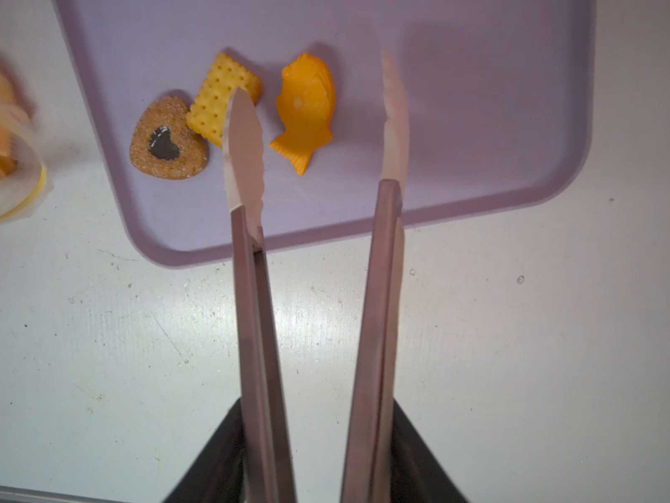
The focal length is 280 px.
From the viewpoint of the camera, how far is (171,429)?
0.252 meters

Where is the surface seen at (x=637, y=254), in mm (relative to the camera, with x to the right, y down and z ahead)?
(216, 2, 215)

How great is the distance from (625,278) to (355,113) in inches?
8.92

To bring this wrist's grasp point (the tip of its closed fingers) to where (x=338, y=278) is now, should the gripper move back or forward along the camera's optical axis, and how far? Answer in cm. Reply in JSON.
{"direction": "forward", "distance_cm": 12.4}

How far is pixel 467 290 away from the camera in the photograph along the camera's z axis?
222mm

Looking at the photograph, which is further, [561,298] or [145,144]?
[561,298]

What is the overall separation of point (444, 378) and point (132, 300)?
26.5 cm

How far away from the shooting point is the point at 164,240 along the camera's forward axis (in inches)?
8.36

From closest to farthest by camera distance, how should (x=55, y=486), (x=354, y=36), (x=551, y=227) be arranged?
(x=354, y=36) < (x=551, y=227) < (x=55, y=486)

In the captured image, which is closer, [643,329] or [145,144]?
[145,144]

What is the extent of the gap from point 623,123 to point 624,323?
137mm

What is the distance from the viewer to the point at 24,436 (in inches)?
10.06

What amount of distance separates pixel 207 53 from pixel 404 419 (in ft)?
0.735

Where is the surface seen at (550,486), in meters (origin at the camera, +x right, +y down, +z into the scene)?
(0.190, 0.193, 0.260)

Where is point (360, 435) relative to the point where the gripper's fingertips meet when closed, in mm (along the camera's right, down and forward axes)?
(11, -11, -30)

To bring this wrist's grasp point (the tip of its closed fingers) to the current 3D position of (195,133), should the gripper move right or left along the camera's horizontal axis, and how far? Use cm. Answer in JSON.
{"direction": "left", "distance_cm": 9.2}

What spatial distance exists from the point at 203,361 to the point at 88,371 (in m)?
0.109

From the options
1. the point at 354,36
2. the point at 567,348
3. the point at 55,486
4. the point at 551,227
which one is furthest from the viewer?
the point at 55,486

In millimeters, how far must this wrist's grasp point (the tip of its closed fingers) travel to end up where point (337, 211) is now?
137

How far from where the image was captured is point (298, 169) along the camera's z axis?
0.195 m

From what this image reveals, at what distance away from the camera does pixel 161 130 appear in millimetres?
188

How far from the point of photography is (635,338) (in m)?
0.229

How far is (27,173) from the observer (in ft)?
0.660

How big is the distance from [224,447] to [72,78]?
0.256 metres

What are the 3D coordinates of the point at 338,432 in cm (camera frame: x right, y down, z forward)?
(0.2, 15.0, 25.0)

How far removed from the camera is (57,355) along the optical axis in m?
0.236
